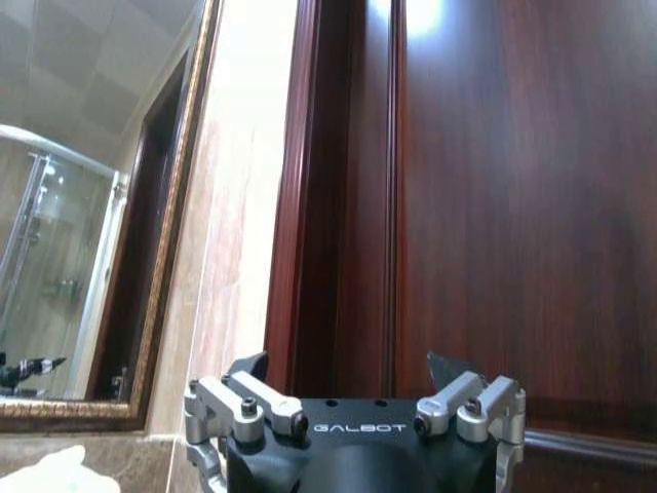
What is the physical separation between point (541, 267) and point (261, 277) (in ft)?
1.679

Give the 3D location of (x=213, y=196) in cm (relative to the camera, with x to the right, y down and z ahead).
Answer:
(-35.3, -11.9, 98.1)

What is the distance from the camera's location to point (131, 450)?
2.407 ft

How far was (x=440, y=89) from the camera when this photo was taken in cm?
60.3

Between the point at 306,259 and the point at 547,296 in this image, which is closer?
the point at 547,296

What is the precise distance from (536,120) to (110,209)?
7.502 feet

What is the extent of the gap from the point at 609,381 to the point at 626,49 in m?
0.303

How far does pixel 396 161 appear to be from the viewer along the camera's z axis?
0.638 m

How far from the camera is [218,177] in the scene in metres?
0.990

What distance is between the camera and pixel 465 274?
49.2 cm

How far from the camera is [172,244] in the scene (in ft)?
2.787

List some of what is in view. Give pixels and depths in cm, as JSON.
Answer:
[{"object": "door", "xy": [513, 154], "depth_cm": 48.1}]

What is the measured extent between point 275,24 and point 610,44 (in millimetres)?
800

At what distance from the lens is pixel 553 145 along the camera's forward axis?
445mm

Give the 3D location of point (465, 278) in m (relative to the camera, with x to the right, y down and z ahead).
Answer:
(0.196, 0.032, 0.491)

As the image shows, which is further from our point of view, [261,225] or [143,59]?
[143,59]

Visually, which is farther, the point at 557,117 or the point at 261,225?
the point at 261,225

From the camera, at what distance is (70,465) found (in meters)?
0.531
